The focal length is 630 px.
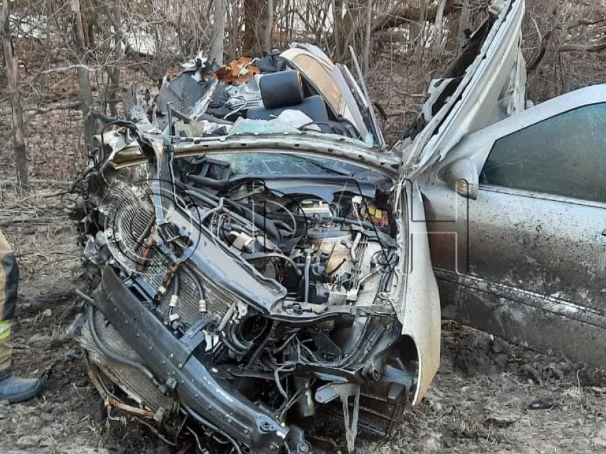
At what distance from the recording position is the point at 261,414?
252 cm

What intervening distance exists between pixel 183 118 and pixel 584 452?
2.98 metres

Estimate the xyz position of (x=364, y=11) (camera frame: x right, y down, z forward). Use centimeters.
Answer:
(85, -301, 881)

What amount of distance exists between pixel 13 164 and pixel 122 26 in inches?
89.5

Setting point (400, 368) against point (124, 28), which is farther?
point (124, 28)

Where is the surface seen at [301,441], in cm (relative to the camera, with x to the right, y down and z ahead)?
(-1, 86, 253)

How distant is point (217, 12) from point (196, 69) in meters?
2.91

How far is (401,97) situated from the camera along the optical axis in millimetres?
8562

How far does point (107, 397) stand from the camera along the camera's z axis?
2.88 metres

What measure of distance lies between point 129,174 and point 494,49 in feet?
6.80

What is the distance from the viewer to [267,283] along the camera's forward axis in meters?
2.74

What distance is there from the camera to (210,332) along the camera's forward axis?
8.88 feet

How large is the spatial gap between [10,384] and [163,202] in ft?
4.41

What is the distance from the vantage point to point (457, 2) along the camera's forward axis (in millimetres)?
8834

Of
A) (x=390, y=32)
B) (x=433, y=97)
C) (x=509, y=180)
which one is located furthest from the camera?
(x=390, y=32)

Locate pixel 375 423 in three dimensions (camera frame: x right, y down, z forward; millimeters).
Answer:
(335, 906, 2906)

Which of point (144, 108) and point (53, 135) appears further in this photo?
point (53, 135)

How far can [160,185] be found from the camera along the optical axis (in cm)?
303

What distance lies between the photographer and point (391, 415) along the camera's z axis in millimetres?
2849

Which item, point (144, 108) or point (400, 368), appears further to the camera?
point (144, 108)

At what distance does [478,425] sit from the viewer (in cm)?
320

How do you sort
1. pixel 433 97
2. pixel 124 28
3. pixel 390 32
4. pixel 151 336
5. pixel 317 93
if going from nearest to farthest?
pixel 151 336
pixel 433 97
pixel 317 93
pixel 124 28
pixel 390 32

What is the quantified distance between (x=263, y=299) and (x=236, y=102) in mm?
2644
